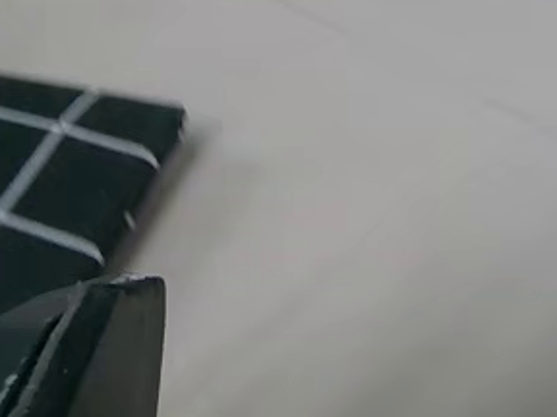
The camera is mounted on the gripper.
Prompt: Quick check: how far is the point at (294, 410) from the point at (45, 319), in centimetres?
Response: ~11.4 cm

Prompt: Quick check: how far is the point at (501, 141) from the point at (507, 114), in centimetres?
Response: ~1.4 cm

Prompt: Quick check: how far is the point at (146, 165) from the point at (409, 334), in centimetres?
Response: ~8.9 cm

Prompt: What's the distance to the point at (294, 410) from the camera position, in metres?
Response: About 0.181 m.

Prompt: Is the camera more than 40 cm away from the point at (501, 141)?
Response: No.

